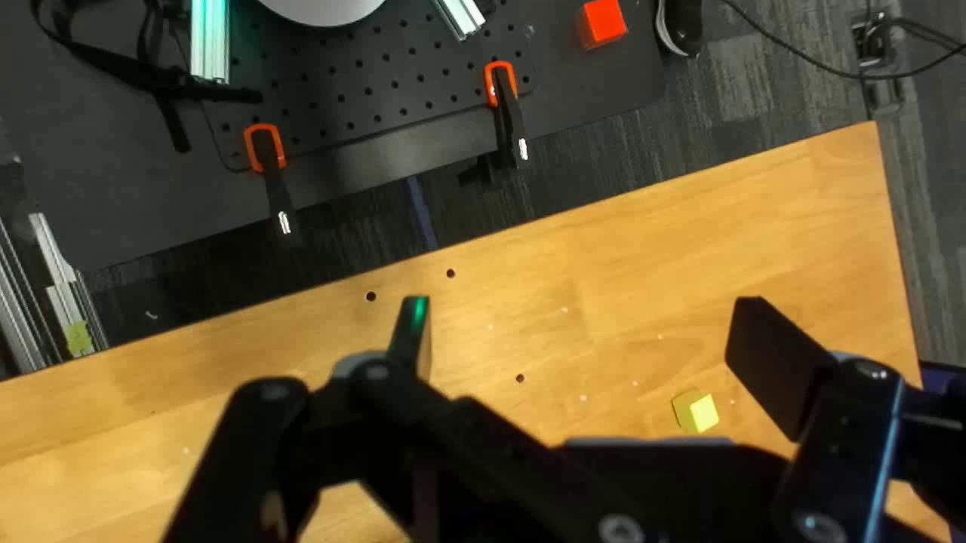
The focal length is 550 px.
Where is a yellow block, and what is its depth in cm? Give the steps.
Position in the image: (696, 412)
Opposite edges: (676, 418), (715, 404)
Span in pixels = √((715 − 676)² + (418 − 404)²) = 41 px
Physical span ≈ 4.7 cm
Depth = focal length × physical span / span in pixels = 550 × 4.7 / 41 = 63.0 cm
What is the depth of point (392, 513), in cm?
10.8
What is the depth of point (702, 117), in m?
1.52
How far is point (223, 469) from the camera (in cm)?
8.6
